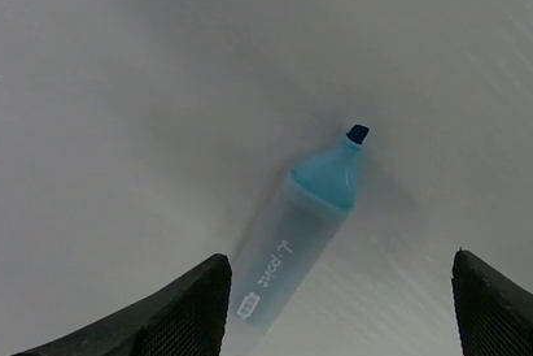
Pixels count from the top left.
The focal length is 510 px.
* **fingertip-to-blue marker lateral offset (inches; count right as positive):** -0.6
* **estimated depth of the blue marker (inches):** 6.7
